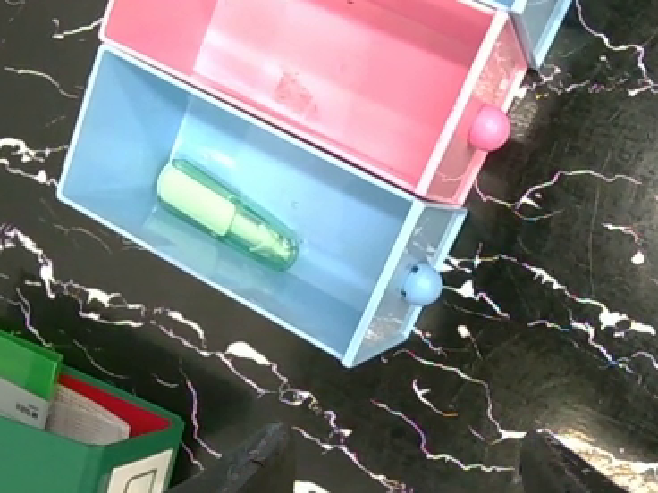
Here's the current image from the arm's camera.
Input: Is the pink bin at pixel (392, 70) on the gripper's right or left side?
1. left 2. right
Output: 1.
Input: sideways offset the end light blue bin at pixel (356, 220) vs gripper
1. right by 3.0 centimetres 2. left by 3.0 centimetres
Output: 2.
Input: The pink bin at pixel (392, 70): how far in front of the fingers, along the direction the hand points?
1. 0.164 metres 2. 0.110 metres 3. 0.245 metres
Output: 3.
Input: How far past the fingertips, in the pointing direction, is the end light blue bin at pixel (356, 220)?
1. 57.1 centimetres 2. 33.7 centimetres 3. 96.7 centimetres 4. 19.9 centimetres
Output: 4.
